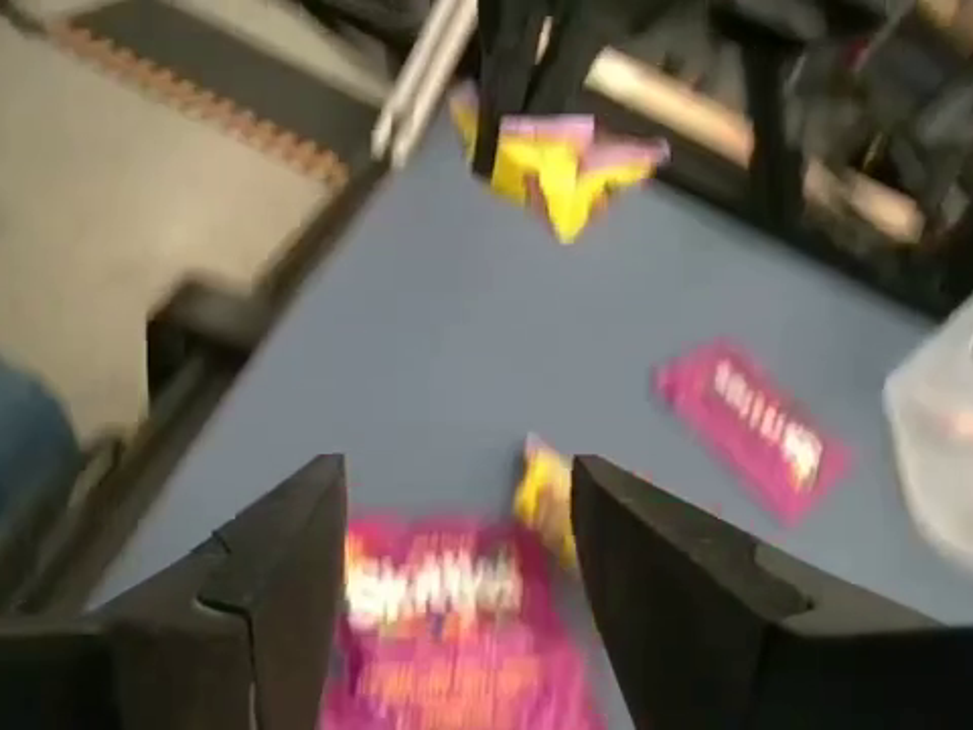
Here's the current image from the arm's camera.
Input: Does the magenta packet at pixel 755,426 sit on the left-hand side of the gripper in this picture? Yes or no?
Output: No
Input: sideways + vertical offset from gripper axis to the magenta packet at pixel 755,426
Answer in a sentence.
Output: Move 14.8cm right and 7.2cm down.
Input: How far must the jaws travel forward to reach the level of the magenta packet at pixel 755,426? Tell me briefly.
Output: Close to 17.1cm.
